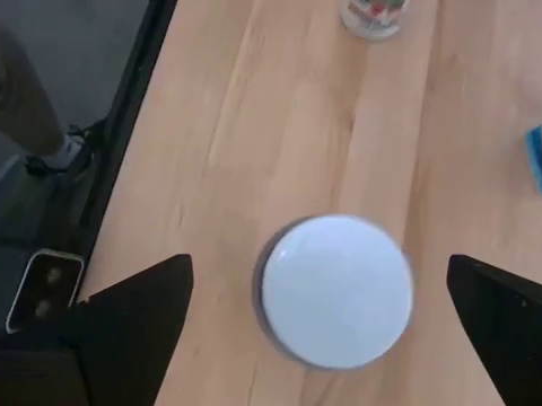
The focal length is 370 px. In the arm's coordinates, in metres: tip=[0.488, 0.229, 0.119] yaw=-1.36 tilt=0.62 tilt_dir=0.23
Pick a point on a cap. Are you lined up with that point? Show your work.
Cap: pixel (334, 290)
Spot straight below the gripper: (323, 270)
Offset right in the image ≈ 0.004 m
Offset up in the image ≈ -0.006 m
Image right, in the arm's axes = (cos(yaw), sin(yaw)) = (cos(-1.36), sin(-1.36)) = (0.209, -0.978)
Image up, in the arm's axes = (-sin(yaw), cos(yaw)) = (0.978, 0.209)
Move = offset right × image right + offset up × image up = 0.004 × (0.209, -0.978) + (-0.006) × (0.978, 0.209) = (-0.005, -0.005) m
Target = tip + move = (0.488, 0.229) + (-0.005, -0.005) = (0.483, 0.224) m
Length of the move = √((-0.005)² + (-0.005)²) = 0.007 m
Lined up (within 0.02 m)? 0.007 < 0.02, so yes
